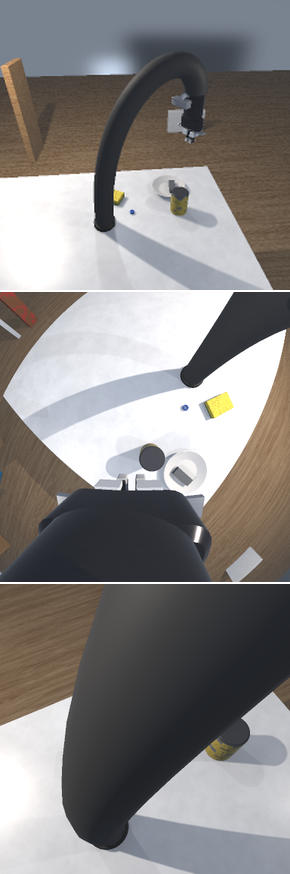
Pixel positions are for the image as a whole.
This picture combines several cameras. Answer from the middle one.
Question: How far from the camera would you say the sponge at 218,405 is? Report lengths in mm. Number only.
Answer: 497

Question: Is the can at 151,457 further away from the camera than the block at 182,476? Reply YES or NO.
Answer: NO

Question: Can you tell how far the spot at 25,496 is from the camera? Report lengths in mm. Number only.
Answer: 1133

Question: Quick one: depth of the spot at 202,487? Report lengths in mm. Number only.
Answer: 534

Question: From where this photo was taken, how far away is the spot at 44,391? Report lengths in mm. Number only.
Answer: 512

